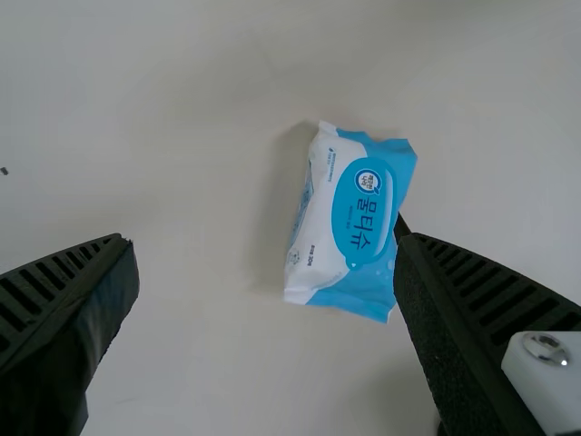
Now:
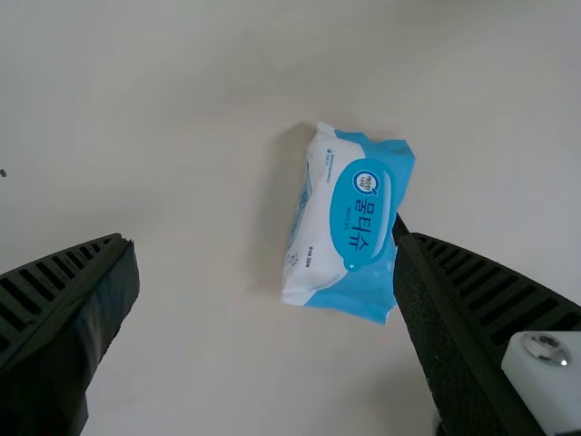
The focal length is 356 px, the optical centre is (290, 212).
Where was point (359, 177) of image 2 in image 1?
[361, 176]
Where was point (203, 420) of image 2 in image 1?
[205, 418]
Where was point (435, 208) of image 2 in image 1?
[436, 207]
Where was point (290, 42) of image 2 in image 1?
[292, 41]
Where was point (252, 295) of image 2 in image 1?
[254, 294]
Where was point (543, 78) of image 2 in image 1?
[544, 78]
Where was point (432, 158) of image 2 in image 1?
[433, 157]
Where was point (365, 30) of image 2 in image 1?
[366, 29]
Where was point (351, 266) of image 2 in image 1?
[353, 265]
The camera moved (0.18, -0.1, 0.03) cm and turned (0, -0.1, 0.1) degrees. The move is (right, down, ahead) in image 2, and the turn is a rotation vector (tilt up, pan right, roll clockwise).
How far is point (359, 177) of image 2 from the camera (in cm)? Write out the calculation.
Same point in image 1: (361, 176)
Lens distortion: small
Without the rotation = (361, 176) rotated by (0, 0.1, -0.1) degrees = (362, 176)
Disparity in x = 362 - 359 = 3 px, too small to triangulate
Depth by eye ≈ 25.7 cm
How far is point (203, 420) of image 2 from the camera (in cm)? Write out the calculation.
Same point in image 1: (205, 418)
Lens distortion: small
Without the rotation = (205, 418) rotated by (0, 0.1, -0.1) degrees = (206, 418)
Disparity in x = 206 - 203 = 3 px, too small to triangulate
Depth by eye ≈ 25.7 cm
